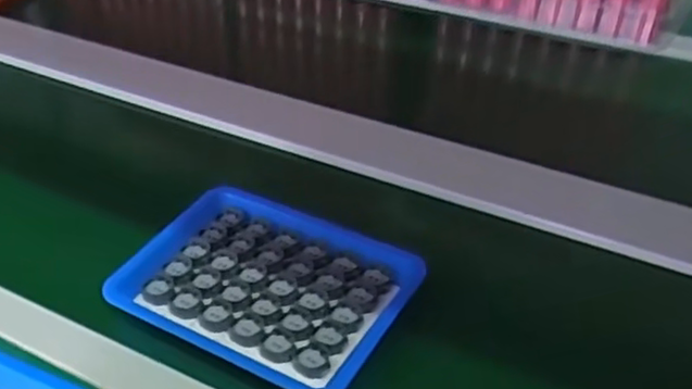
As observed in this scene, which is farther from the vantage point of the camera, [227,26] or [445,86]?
[227,26]

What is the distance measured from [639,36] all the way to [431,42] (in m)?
0.272

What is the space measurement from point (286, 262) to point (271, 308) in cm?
5.5

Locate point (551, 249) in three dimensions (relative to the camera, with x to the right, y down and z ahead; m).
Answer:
(0.244, 0.070, 0.929)

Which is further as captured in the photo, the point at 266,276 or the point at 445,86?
the point at 445,86

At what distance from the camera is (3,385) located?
403 millimetres

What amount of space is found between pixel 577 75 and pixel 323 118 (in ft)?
1.399

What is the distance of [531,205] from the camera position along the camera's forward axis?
0.951m

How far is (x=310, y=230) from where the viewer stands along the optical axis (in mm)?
664

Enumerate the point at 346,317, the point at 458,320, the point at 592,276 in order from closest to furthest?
the point at 346,317 < the point at 592,276 < the point at 458,320

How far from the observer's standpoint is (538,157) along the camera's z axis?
1.125 metres

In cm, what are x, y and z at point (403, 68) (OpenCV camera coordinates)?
(8.0, -18.0, 114.6)

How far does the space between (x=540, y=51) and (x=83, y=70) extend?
831mm

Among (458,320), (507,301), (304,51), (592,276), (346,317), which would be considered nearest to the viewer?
(346,317)

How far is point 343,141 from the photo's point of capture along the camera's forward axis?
1236 mm

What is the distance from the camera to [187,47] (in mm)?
1363

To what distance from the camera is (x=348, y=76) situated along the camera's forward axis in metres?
1.194

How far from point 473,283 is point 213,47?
620mm

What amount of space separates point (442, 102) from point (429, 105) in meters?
0.022

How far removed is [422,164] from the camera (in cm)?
113.1

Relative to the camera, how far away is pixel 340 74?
1.197m

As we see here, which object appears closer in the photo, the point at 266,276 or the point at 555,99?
the point at 266,276

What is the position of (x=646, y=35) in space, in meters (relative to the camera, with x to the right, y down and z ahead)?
(0.350, -0.182, 0.953)
